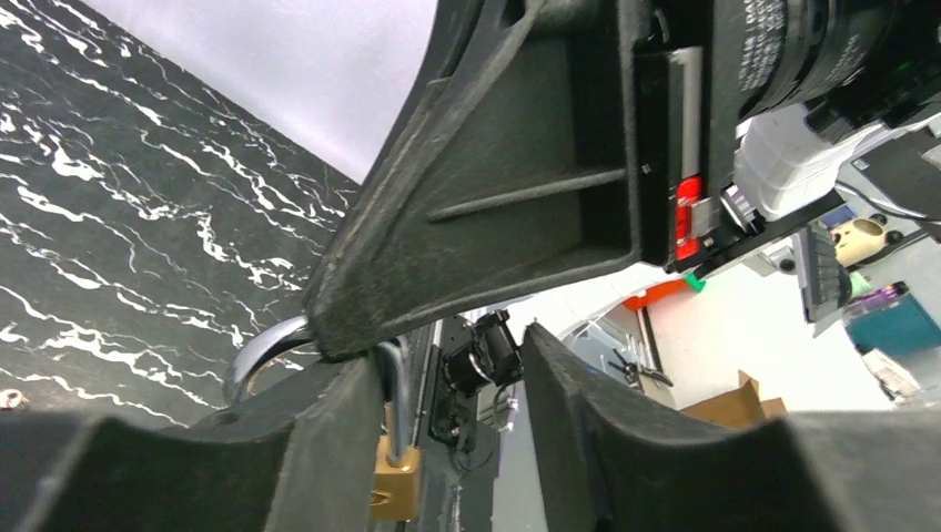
Operator: How far does the padlock at <394, 479> sit from the gripper fingertips?
Robot: Looks like 4.8 cm.
